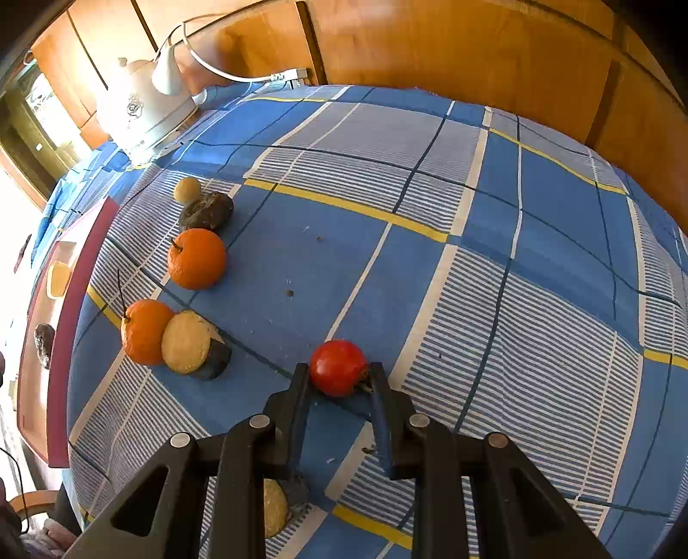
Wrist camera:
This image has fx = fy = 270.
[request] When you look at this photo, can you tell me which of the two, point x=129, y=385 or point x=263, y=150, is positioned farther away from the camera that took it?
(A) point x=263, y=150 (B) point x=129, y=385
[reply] (A)
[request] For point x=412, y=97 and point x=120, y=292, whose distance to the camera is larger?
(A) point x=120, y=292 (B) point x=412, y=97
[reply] (B)
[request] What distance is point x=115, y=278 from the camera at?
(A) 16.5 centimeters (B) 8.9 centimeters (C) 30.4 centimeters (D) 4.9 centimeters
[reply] (A)
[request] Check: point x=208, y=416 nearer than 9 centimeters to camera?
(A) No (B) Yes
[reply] (A)
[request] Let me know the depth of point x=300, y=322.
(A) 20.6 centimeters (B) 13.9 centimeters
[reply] (B)
